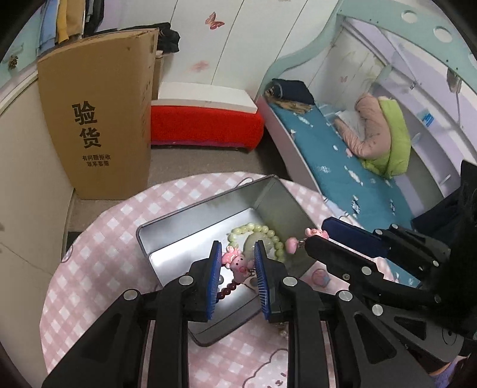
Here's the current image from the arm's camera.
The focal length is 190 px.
Question: Compared to 3 cm, is the pink bunny charm @ <241, 267> wider? (Y/N)
Answer: N

